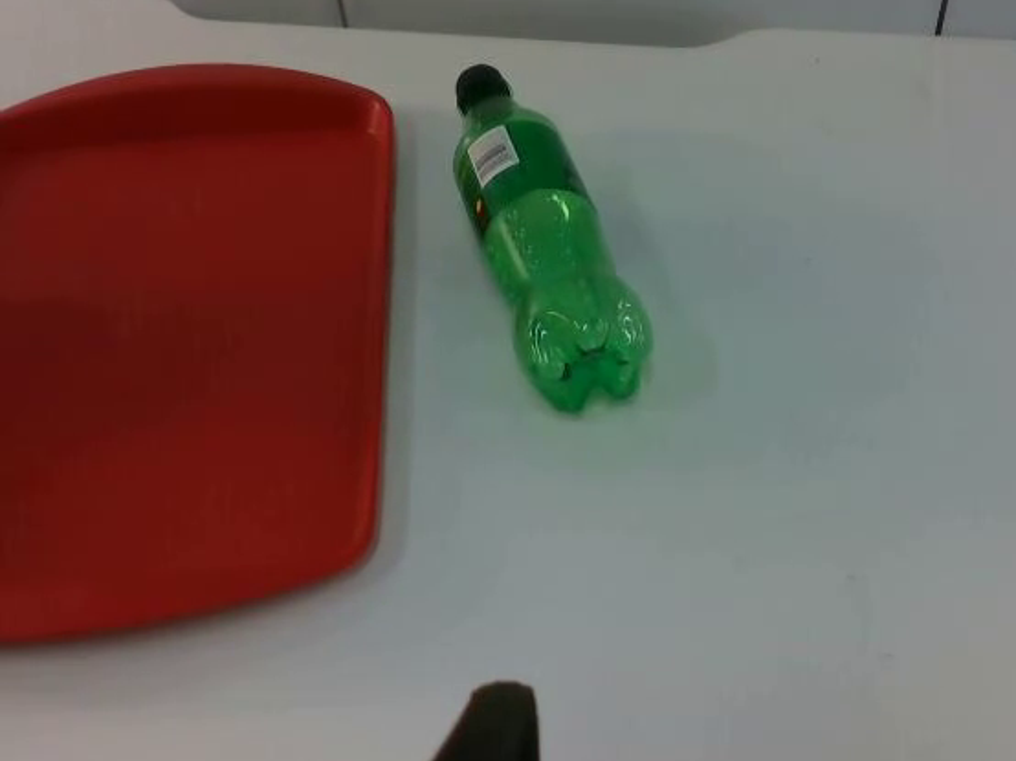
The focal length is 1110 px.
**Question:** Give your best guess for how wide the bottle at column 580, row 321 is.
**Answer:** about 0.057 m

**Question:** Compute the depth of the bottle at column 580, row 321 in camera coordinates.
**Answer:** about 0.487 m

